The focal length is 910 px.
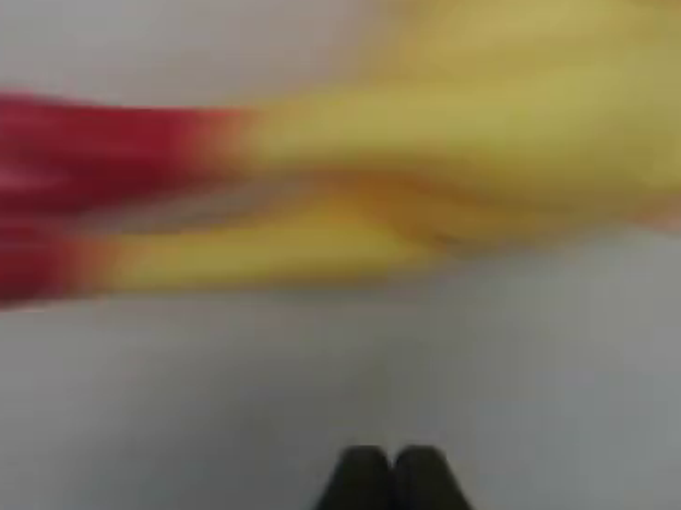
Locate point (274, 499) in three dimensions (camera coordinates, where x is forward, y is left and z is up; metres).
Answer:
(0.257, 0.019, -0.069)

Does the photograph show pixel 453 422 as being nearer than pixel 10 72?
No

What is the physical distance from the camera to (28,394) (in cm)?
21.2

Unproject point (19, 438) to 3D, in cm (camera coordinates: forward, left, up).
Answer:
(21.2, 7.3, -4.2)

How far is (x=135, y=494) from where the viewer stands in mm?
232

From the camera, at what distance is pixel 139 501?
23.3 centimetres

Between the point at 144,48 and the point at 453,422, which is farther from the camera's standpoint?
the point at 453,422

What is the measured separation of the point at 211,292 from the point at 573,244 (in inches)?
5.35

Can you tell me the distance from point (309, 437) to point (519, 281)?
8.9 centimetres

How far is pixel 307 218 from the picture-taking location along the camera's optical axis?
23.0 cm

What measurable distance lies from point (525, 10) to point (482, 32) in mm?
12

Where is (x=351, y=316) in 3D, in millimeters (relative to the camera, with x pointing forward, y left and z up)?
(261, -3, -18)

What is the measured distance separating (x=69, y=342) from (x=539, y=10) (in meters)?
0.135

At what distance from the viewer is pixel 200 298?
233 mm

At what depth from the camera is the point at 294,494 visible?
26.1cm

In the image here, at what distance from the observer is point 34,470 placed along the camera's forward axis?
8.49 inches

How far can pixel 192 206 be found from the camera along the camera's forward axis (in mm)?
223

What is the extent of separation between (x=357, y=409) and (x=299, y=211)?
70 millimetres

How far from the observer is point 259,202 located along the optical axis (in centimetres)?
23.3

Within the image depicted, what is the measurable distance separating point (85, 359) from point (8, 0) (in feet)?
0.267
